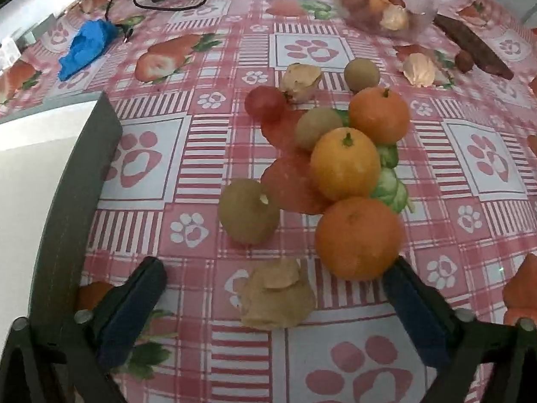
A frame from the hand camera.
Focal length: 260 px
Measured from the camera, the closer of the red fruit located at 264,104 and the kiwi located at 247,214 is the kiwi.
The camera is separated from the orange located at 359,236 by 0.092 m.
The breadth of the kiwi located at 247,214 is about 0.024 m.
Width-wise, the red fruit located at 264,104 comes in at 0.025 m.
